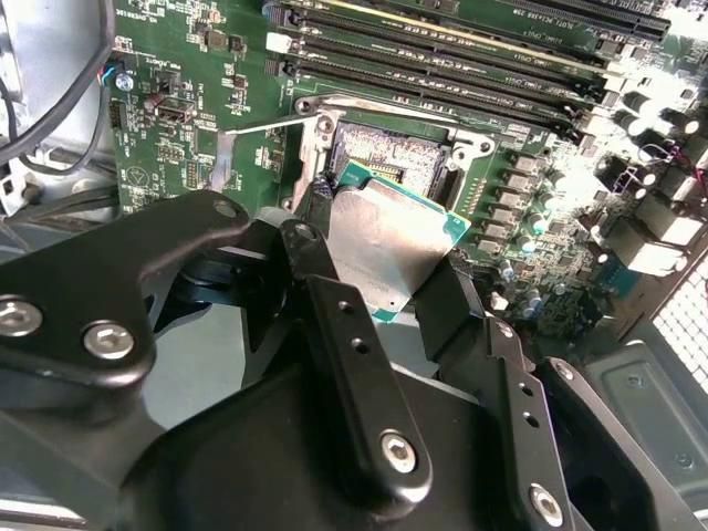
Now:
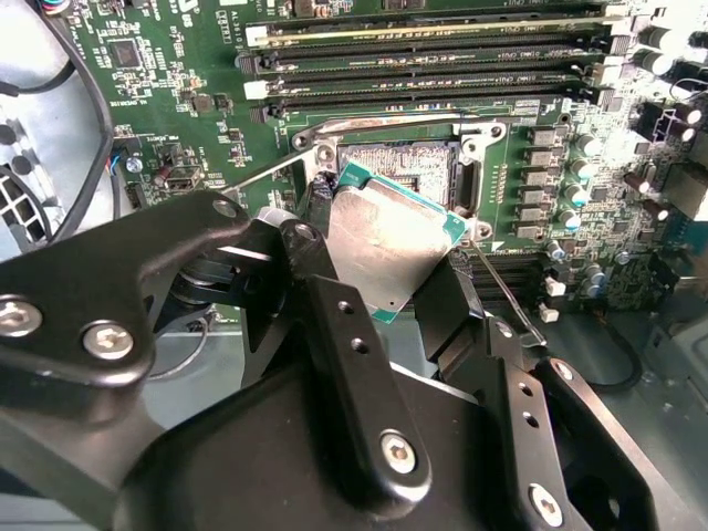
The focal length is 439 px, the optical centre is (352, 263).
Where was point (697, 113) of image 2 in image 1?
[652, 177]
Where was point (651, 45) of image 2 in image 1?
[631, 108]
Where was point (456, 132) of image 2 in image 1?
[450, 137]
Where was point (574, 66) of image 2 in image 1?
[567, 107]
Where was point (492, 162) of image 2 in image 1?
[474, 174]
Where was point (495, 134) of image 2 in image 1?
[483, 149]
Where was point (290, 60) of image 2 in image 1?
[316, 23]
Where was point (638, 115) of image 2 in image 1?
[605, 166]
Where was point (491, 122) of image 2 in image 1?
[483, 137]
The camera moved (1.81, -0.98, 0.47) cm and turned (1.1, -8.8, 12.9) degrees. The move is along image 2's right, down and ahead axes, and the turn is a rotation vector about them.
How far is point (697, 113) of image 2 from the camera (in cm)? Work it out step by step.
Match in image 1: (652, 177)
Lens distortion: small
With the camera's turn undone = (652, 177) rotated by (-1.1, 8.8, -12.9) degrees = (730, 95)
Parallax in x = 730 - 697 = 33 px
Pixels from centre = 730 - 352 = 378 px
Depth = (focal length · move right - pixels from centre · move ahead) / parallax = (439 · 1.81 - 378 · 0.47) / 33 = (794.59 - 177.66) / 33 = 616.93 / 33 = 18.7 cm
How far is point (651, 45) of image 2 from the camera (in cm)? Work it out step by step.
Match in image 1: (631, 108)
Lens distortion: small
With the camera's turn undone = (631, 108) rotated by (-1.1, 8.8, -12.9) degrees = (685, 28)
Parallax in x = 685 - 651 = 34 px
Pixels from centre = 685 - 352 = 333 px
Depth = (focal length · move right - pixels from centre · move ahead) / parallax = (439 · 1.81 - 333 · 0.47) / 34 = (794.59 - 156.51) / 34 = 638.08 / 34 = 18.8 cm
